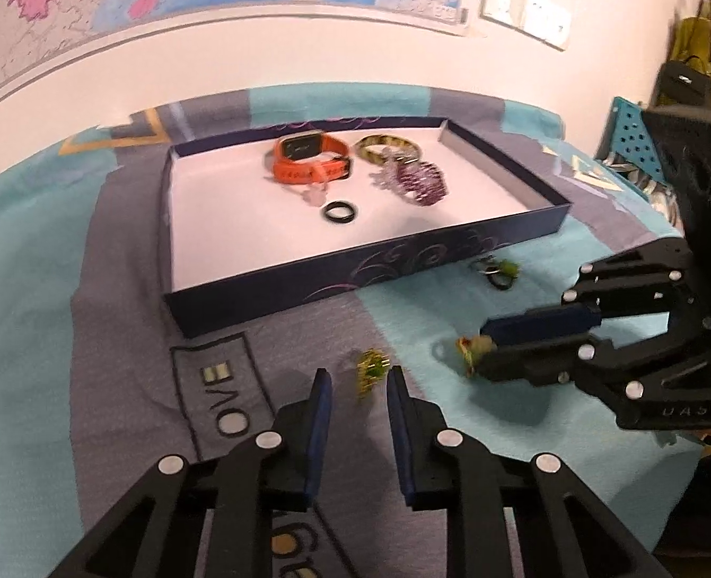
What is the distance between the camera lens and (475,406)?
0.136 meters

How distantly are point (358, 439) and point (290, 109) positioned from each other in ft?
1.186

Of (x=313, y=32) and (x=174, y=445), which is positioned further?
(x=313, y=32)

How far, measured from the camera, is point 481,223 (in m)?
0.183

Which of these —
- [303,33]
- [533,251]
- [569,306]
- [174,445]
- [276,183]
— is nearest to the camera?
[174,445]

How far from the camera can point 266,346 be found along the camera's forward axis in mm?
148

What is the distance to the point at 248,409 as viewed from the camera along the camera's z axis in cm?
12.5

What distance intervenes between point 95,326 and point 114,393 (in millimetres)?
48

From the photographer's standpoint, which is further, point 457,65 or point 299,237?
point 457,65

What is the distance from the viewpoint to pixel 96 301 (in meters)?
0.149

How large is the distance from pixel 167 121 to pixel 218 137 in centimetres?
11.3

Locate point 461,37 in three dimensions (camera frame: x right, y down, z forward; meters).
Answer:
(0.158, -0.379, 0.363)

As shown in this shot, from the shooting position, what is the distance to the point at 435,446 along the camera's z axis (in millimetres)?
74

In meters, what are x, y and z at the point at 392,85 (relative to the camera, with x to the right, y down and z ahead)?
(0.049, -0.279, 0.382)

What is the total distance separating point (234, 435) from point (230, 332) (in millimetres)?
52

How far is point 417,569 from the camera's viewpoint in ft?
0.280

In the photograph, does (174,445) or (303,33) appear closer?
(174,445)

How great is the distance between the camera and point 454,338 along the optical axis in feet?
0.531

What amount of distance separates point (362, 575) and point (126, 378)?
0.133 m

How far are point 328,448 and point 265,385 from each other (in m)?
0.039

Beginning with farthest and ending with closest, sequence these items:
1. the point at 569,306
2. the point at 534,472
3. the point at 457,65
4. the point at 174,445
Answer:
the point at 457,65
the point at 569,306
the point at 174,445
the point at 534,472

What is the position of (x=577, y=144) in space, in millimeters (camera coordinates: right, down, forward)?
(575, -379, 643)

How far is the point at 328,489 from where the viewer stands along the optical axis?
106mm
